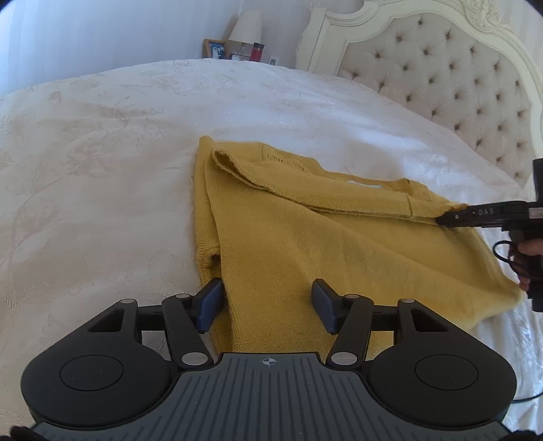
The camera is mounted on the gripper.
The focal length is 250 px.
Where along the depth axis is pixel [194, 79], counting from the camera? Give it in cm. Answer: 43.7
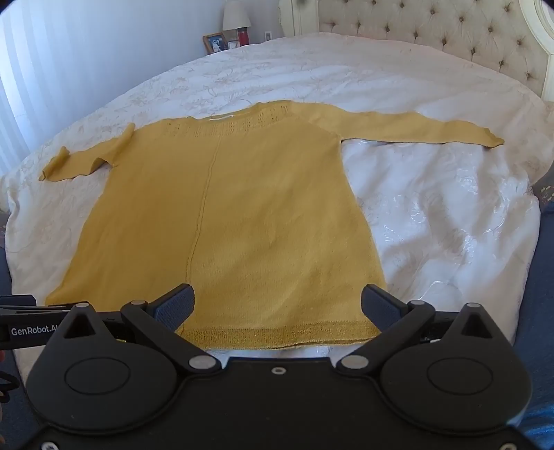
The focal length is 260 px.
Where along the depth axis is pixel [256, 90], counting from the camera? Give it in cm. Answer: 57.3
